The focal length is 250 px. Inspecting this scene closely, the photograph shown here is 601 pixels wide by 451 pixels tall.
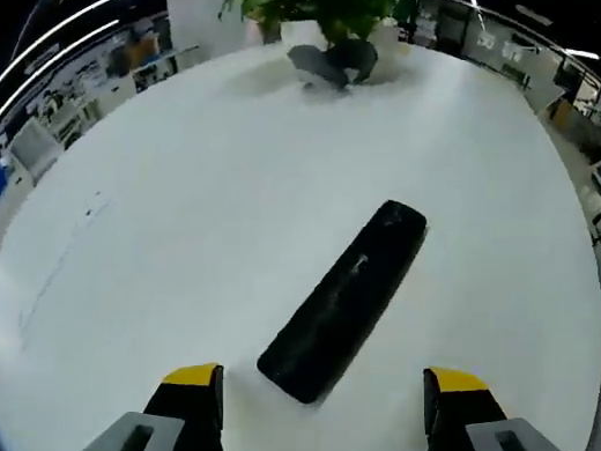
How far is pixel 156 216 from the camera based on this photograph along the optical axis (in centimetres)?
20.9

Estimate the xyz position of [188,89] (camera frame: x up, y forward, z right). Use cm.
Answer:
(33.2, 48.4, -27.7)

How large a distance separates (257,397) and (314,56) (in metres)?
0.403

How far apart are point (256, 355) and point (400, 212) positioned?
13.8cm

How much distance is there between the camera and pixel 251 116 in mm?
320

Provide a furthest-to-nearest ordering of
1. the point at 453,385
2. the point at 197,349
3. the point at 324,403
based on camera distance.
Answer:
the point at 197,349, the point at 324,403, the point at 453,385

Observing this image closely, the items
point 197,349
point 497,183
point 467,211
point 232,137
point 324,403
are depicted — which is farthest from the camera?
point 232,137

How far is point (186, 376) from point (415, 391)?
12.1 cm

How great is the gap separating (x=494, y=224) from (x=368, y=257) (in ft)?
0.454

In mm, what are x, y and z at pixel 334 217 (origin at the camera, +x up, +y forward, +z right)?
(6, 188, 26)

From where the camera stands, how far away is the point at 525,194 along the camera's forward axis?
197 mm

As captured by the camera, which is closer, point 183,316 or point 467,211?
point 183,316

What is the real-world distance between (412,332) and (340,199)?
0.389ft

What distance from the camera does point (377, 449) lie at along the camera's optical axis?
0.280 ft

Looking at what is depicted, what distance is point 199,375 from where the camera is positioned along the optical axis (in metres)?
0.085

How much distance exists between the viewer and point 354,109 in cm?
31.6

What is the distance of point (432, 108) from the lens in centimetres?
33.1

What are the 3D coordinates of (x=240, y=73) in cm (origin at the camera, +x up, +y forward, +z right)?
(37.7, 51.0, -15.6)

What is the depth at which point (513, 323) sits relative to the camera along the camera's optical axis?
0.115 metres

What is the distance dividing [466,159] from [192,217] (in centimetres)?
30.3

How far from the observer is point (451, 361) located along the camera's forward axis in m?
0.111

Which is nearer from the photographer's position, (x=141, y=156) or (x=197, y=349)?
(x=197, y=349)

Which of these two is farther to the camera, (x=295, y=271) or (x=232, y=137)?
(x=232, y=137)
